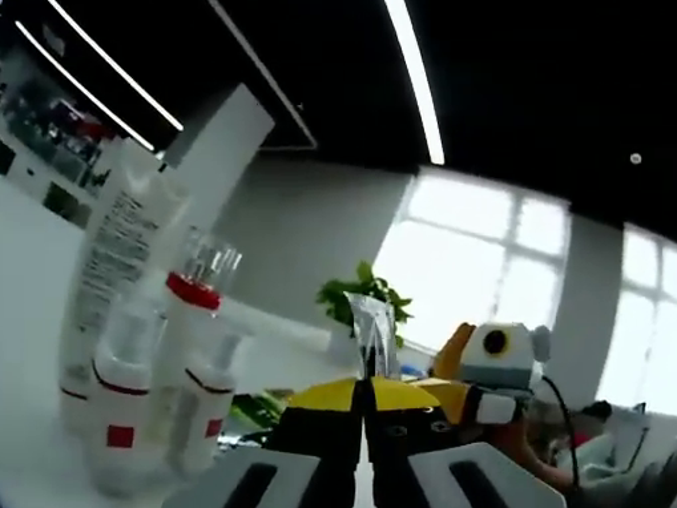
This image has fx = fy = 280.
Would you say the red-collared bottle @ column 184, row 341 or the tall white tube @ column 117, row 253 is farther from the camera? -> red-collared bottle
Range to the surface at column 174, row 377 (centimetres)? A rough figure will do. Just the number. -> 14
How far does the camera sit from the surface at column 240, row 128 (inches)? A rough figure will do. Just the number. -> 108
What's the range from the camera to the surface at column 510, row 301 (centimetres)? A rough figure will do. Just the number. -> 209
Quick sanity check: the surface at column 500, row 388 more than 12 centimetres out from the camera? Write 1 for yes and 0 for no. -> 1
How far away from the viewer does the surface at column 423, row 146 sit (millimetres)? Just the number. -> 2964
